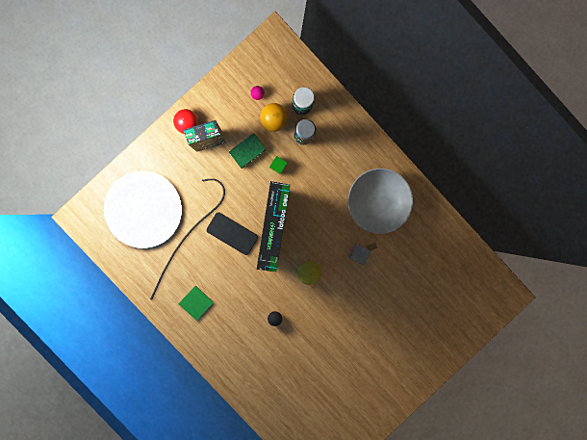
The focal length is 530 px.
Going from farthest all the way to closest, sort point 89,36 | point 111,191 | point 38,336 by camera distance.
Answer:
point 89,36, point 111,191, point 38,336

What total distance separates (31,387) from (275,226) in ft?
4.86

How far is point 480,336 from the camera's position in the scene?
5.182 ft

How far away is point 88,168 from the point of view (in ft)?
6.97

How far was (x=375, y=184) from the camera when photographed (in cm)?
155.4

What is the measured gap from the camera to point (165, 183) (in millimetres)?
1518

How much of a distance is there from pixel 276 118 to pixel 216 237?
378 millimetres

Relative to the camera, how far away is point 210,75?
153.5 centimetres

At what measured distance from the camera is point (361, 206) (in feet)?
5.10

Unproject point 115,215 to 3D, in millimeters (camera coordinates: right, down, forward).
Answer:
(-507, -14, 1519)

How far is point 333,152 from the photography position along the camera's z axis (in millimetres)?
1553

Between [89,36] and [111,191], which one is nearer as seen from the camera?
[111,191]

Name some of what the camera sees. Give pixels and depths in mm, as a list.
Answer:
- jar [302, 100]: 1439 mm
- box [204, 136]: 1374 mm
- can [304, 132]: 1415 mm

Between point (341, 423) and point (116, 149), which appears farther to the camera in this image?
point (116, 149)

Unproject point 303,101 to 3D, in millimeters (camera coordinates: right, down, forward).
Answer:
(27, -319, 1439)

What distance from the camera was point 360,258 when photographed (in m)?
1.51

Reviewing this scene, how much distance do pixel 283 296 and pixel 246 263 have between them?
0.14 metres

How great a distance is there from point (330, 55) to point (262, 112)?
616 millimetres
